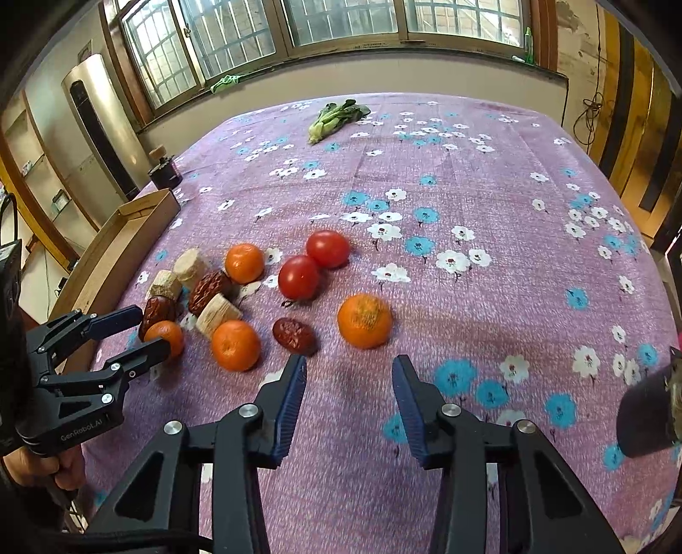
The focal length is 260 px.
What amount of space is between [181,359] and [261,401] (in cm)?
14.1

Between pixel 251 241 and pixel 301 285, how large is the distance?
0.311 ft

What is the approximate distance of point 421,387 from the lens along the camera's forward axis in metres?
0.088

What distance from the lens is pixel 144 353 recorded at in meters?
0.135

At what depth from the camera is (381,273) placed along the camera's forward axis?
0.192 metres

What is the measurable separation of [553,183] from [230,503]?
1.264ft

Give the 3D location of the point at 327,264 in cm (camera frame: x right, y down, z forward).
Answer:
(-1.5, -2.1, 19.2)

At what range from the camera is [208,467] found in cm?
12.4

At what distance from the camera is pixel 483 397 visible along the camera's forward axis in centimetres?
13.0

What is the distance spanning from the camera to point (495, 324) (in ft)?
0.502

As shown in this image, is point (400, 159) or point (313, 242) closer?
point (313, 242)

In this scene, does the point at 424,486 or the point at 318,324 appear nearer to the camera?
the point at 424,486

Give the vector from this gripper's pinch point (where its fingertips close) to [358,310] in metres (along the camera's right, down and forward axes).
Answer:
(0.005, -0.027, 0.021)

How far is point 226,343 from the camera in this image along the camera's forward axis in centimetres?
15.2

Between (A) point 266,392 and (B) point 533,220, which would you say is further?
(B) point 533,220

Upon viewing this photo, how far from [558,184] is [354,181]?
0.259 metres

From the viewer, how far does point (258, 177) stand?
0.320 metres

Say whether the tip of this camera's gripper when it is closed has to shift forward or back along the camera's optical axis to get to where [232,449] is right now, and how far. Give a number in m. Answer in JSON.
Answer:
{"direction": "back", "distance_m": 0.072}

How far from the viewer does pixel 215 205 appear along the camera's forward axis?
0.299 meters

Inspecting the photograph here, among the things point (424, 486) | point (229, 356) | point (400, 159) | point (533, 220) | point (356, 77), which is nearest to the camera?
point (424, 486)

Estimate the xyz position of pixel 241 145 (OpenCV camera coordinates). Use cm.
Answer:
(-21.2, -29.3, 43.0)

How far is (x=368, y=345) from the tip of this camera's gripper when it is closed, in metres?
0.026

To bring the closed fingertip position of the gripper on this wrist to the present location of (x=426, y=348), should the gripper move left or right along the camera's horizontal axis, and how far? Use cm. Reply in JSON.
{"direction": "right", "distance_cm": 4.7}

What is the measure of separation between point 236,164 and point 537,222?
1.420 ft

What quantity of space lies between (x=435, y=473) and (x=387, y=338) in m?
0.089

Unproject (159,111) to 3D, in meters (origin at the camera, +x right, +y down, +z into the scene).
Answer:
(-1.455, -1.405, 1.242)

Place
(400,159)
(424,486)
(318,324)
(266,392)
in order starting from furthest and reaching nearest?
(400,159)
(318,324)
(424,486)
(266,392)
